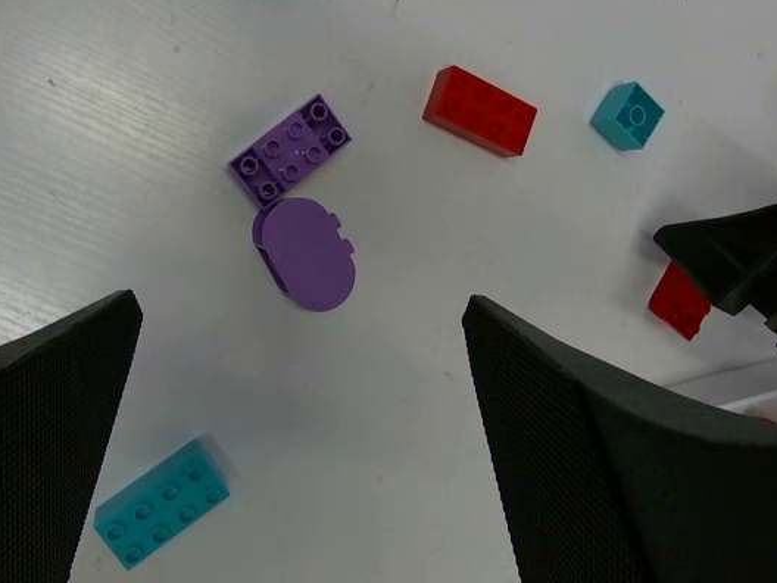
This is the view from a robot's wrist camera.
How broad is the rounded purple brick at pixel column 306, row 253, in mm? 41 millimetres
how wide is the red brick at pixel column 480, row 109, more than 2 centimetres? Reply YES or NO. YES
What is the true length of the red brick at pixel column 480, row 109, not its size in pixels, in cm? 6.7 centimetres
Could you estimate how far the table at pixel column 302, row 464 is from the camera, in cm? 33.7 centimetres
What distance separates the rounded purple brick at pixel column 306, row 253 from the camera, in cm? 29.9 centimetres
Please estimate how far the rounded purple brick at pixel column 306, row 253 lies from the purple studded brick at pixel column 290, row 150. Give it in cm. 5.5 centimetres
